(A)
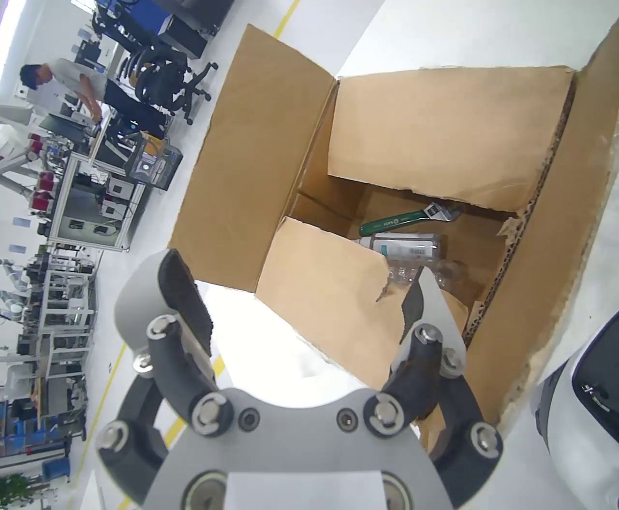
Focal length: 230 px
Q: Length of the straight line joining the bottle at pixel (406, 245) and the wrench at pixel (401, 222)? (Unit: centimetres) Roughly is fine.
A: approx 5 cm
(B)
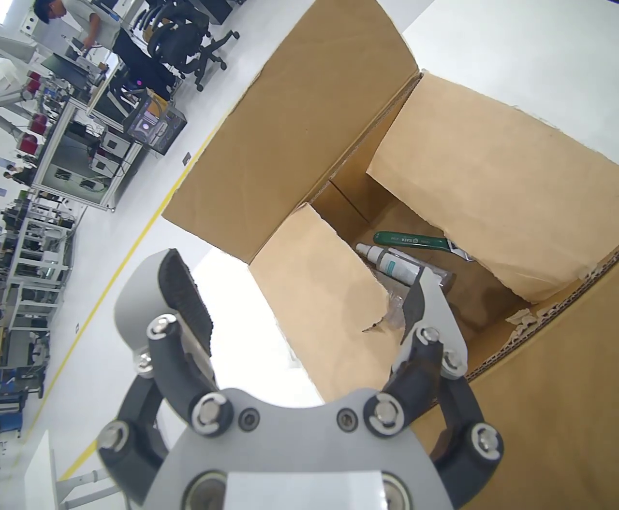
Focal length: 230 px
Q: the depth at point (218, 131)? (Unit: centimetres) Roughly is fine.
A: About 22 cm.
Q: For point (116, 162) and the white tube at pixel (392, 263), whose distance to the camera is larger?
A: Point (116, 162).
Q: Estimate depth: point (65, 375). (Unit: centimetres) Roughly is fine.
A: Maybe 282 cm.
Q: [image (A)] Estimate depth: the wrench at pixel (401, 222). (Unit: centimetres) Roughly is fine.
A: Its depth is about 35 cm.
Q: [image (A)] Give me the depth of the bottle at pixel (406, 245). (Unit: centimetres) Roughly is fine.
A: Roughly 32 cm.
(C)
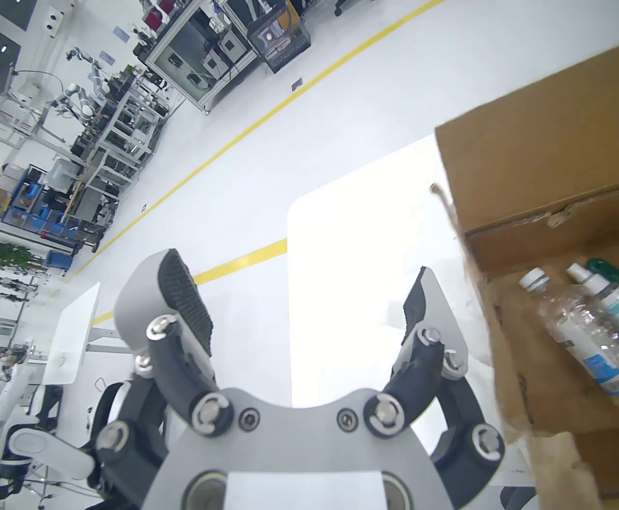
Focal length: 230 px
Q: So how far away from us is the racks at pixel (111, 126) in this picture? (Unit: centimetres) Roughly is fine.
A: About 371 cm.
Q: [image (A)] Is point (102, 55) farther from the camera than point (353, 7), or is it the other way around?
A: Point (102, 55) is the more distant one.
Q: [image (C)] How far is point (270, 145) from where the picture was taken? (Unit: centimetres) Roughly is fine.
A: The camera is 194 cm from point (270, 145).
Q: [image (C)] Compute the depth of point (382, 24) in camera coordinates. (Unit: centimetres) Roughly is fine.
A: Point (382, 24) sits about 165 cm away.
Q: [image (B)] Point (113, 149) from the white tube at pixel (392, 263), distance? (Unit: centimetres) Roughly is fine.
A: Straight line: 347 cm.
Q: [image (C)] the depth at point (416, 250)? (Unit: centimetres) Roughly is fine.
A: The camera is 42 cm from point (416, 250).
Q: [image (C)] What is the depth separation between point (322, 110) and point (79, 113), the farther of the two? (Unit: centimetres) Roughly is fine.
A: By about 200 cm.
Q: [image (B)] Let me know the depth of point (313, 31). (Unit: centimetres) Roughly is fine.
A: Somewhere near 20 cm.
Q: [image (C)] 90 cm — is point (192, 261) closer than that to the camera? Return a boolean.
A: false
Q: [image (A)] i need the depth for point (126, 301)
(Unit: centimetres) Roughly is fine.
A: That's 9 cm.
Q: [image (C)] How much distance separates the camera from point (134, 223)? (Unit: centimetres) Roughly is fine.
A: 331 cm or so.
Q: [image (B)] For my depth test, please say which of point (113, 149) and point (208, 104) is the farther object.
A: Point (113, 149) is further.
